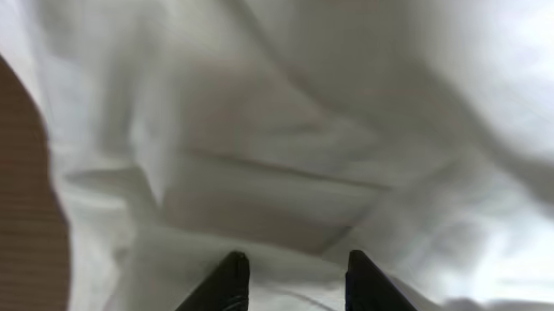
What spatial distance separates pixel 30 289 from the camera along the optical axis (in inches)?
5.15

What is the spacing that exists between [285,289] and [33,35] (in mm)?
120

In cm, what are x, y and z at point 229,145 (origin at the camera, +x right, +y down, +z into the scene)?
(-1.6, -0.4, 12.1)

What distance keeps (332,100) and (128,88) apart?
0.07 meters

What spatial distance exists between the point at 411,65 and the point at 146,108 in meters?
0.09

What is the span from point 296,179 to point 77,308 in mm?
93

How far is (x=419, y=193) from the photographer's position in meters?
0.12

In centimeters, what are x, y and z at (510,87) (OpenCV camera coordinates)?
(8.1, -2.4, 11.6)

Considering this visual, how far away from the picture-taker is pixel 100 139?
0.394 ft

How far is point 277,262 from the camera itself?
122 mm

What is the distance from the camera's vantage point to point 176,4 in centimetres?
11.3

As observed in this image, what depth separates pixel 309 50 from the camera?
11.6 centimetres

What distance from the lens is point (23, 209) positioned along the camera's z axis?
0.13 meters

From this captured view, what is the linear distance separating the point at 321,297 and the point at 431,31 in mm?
98

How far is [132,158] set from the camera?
12.1 cm

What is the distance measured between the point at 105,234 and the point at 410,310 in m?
0.10

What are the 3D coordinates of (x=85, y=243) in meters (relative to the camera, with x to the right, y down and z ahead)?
(-0.068, 0.031, 0.126)

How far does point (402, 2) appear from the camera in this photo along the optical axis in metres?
0.11
